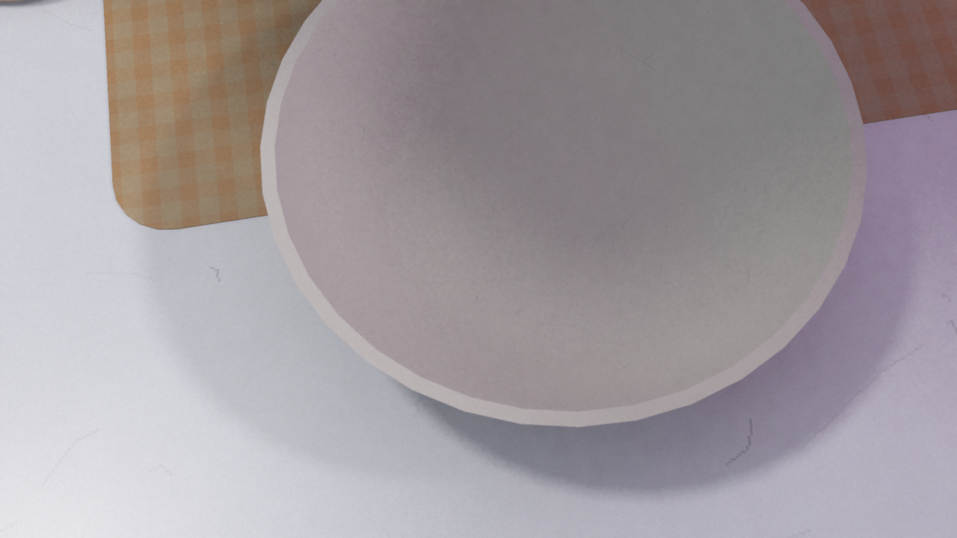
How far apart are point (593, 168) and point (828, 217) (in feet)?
0.18

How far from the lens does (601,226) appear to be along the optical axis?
288mm

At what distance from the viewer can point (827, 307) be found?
28.4cm

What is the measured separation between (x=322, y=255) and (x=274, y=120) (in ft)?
0.10

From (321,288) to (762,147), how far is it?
0.10 metres

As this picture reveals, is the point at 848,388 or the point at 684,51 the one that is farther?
the point at 684,51

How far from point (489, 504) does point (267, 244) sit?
79 mm

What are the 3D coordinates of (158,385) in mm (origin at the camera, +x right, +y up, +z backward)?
(-70, -25, -280)

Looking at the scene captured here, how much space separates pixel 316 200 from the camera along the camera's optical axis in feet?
0.90

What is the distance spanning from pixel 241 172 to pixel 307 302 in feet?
0.12

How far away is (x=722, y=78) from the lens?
0.29 m

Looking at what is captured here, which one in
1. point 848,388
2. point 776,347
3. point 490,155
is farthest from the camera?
point 490,155

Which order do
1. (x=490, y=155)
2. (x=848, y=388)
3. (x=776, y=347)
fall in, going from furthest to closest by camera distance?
1. (x=490, y=155)
2. (x=848, y=388)
3. (x=776, y=347)

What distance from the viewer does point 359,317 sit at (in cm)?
25.9

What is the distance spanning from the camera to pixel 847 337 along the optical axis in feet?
0.92

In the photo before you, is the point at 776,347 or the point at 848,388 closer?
the point at 776,347

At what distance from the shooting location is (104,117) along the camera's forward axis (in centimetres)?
30.8

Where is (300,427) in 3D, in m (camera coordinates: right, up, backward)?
(-0.038, -0.034, -0.275)

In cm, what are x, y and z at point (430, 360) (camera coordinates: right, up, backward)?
(-1.0, -1.8, -25.9)

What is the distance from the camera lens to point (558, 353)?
27.3 centimetres

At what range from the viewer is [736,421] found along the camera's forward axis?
27.4 centimetres

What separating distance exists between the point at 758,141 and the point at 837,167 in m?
0.02
